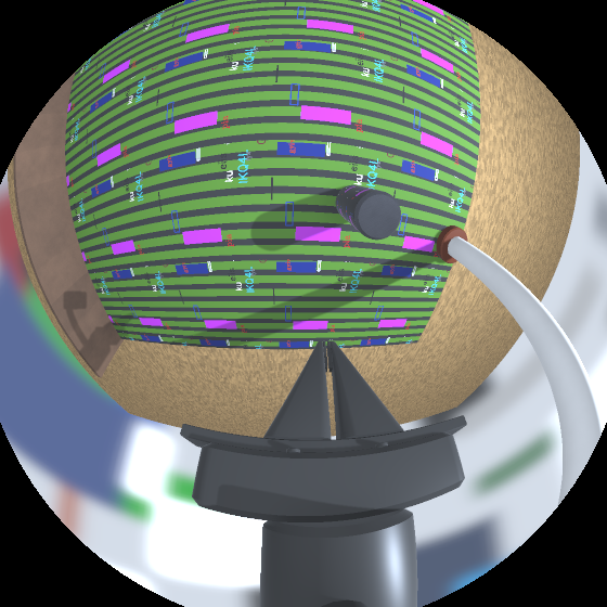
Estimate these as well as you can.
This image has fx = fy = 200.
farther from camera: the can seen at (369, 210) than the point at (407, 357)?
Nope.
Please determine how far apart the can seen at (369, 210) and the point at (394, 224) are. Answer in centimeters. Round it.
It comes to 4 cm.
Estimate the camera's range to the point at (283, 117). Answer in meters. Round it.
0.23 m, roughly.
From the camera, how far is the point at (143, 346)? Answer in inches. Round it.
Roughly 72 in from the viewpoint.
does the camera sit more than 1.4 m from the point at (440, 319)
Yep.
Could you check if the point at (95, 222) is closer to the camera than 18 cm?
Nope.
